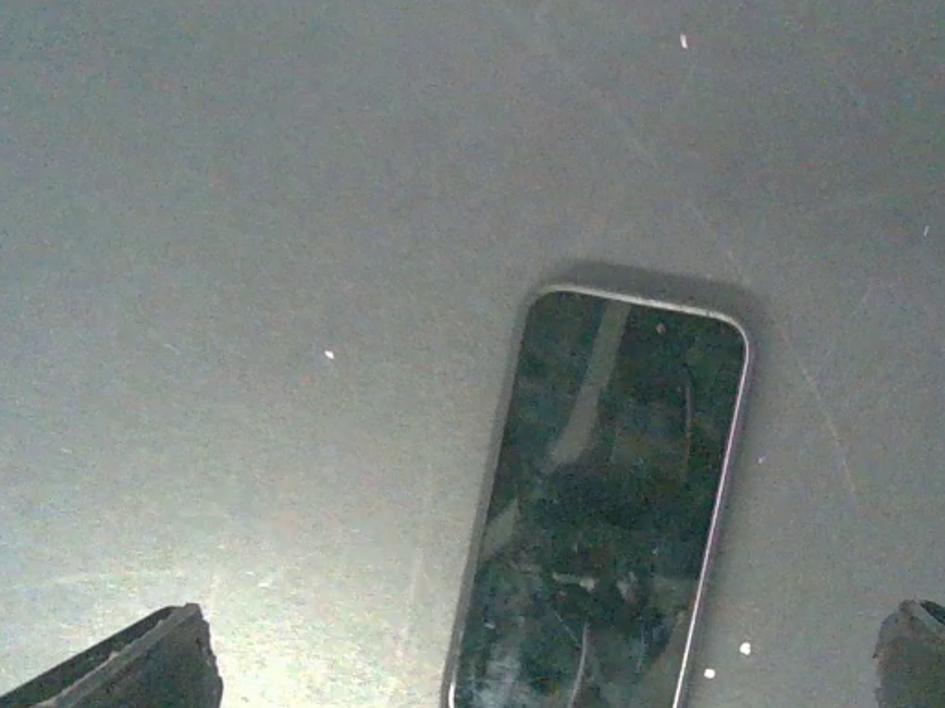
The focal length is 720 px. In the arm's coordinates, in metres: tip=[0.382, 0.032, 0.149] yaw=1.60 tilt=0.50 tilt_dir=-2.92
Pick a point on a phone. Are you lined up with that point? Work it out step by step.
Phone: at (596, 539)
Going straight down, the gripper lands at: (587, 508)
Gap right in the picture ≈ 0.003 m
Gap up in the picture ≈ -0.010 m
Picture right, in the arm's axes = (cos(yaw), sin(yaw)) = (cos(1.60), sin(1.60)) = (-0.029, 1.000)
Picture up, in the arm's axes = (-sin(yaw), cos(yaw)) = (-1.000, -0.029)
Move = gap right × picture right + gap up × picture up = 0.003 × (-0.029, 1.000) + (-0.010) × (-1.000, -0.029) = (0.010, 0.003) m
New position = tip + move = (0.382, 0.032) + (0.010, 0.003) = (0.392, 0.035) m
Distance to move = √(0.010² + 0.003²) = 0.010 m
Lined up (within 0.02 m)? 0.010 < 0.02, so yes
